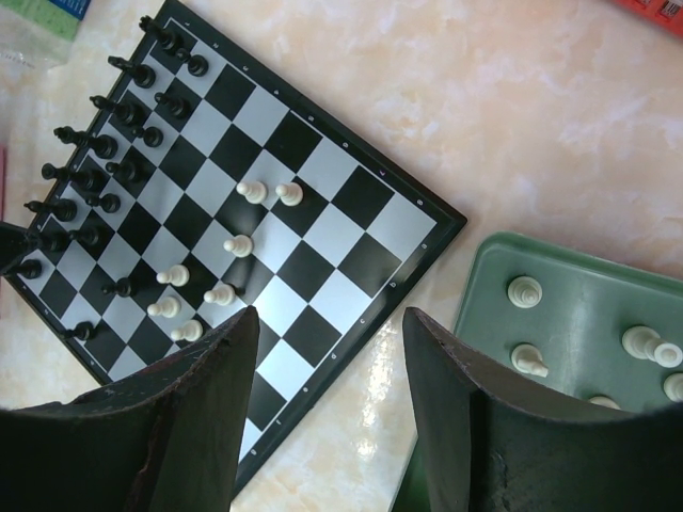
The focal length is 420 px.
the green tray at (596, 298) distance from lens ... 25 cm
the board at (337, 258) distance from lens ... 28 cm
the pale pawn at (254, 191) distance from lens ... 29 cm
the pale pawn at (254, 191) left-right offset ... 6 cm left
